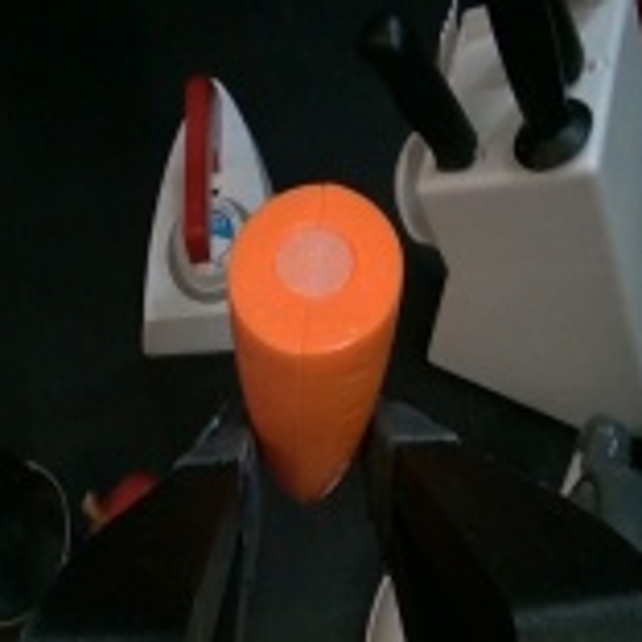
Let me know the depth of the surface at (232, 10). Give it in cm. Answer in a sentence. The surface at (232, 10) sits 41.1 cm from the camera.
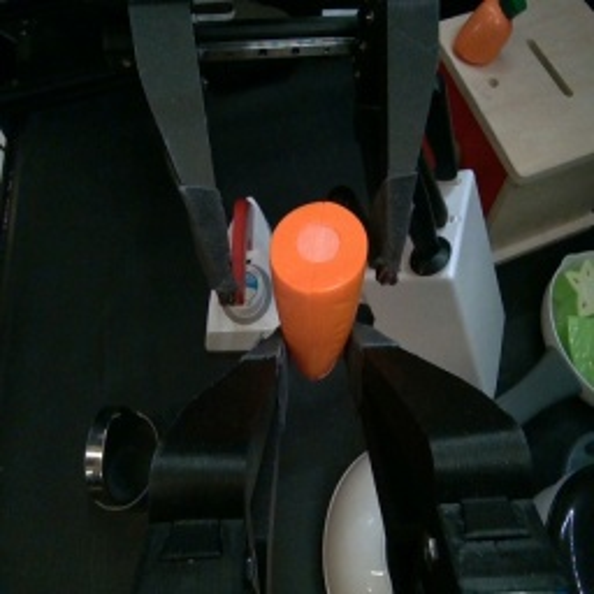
Let me know the depth of the surface at (326, 128). Give it in cm. Answer in a sentence. The surface at (326, 128) sits 43.3 cm from the camera.
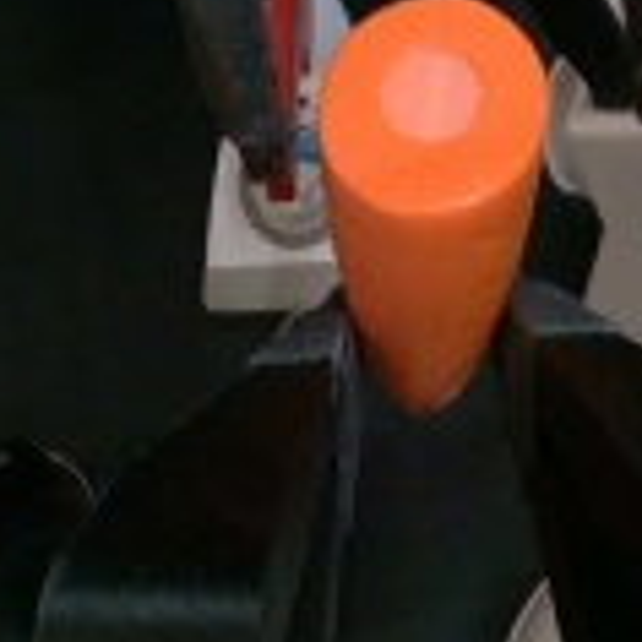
Let me know the depth of the surface at (155, 155). Give it in cm. Answer in a sentence. The surface at (155, 155) sits 36.1 cm from the camera.
